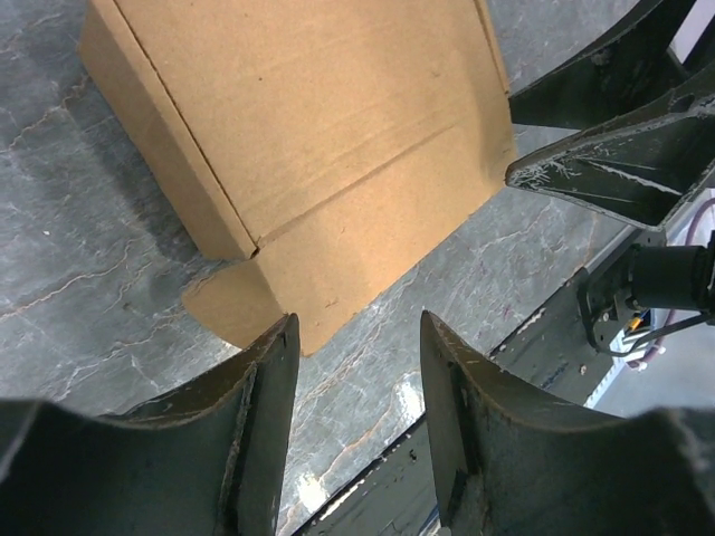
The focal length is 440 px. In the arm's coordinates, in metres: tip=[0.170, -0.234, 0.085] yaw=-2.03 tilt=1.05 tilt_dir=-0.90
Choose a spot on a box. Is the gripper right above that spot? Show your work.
Box: at (318, 139)
Going straight down, the gripper lands at: (312, 320)
Error right in the image ≈ -0.001 m
Error up in the image ≈ 0.070 m
Image right, in the arm's axes = (cos(yaw), sin(yaw)) = (cos(-2.03), sin(-2.03)) = (-0.443, -0.896)
Image up, in the arm's axes = (-sin(yaw), cos(yaw)) = (0.896, -0.443)
Move = error right * image right + error up * image up = -0.001 * (-0.443, -0.896) + 0.070 * (0.896, -0.443) = (0.063, -0.030) m
Target = tip + move = (0.170, -0.234) + (0.063, -0.030) = (0.233, -0.264) m
Length of the move = sqrt(0.063^2 + (-0.030)^2) = 0.070 m
Lined up (within 0.02 m)? 0.070 >= 0.02, so no
